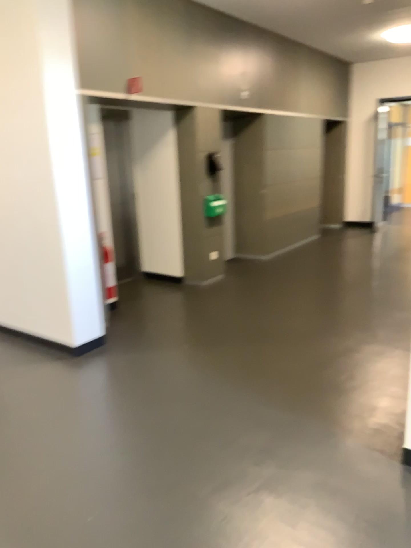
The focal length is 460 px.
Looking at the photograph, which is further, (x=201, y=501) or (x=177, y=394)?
(x=177, y=394)

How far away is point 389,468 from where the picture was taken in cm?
228

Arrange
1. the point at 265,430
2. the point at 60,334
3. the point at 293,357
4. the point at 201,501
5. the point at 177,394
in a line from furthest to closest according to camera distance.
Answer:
the point at 60,334 > the point at 293,357 > the point at 177,394 > the point at 265,430 > the point at 201,501

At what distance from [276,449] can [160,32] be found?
13.2 feet

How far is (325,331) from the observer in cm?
408

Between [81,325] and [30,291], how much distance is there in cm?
58

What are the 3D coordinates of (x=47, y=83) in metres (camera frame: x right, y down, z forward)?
(-1.12, -1.32, 3.30)

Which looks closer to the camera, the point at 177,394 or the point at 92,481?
the point at 92,481

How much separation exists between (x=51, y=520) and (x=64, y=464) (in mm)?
386

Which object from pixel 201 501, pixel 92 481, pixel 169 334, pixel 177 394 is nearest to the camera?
pixel 201 501

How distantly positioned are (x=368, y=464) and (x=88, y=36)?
3.79m

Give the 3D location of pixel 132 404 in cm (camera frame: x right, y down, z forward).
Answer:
(-47, 88, 299)

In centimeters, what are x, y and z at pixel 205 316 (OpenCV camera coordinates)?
(1, 49, 459)

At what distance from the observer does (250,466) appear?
7.68 ft

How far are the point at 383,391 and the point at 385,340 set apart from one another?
92 cm

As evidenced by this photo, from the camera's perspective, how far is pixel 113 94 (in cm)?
408

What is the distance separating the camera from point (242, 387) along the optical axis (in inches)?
124

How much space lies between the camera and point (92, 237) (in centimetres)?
402

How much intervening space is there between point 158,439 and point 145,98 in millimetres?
3191

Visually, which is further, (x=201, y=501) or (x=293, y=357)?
(x=293, y=357)

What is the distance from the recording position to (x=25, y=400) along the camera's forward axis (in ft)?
10.2

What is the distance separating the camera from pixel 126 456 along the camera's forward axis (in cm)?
247

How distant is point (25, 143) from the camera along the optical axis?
355cm
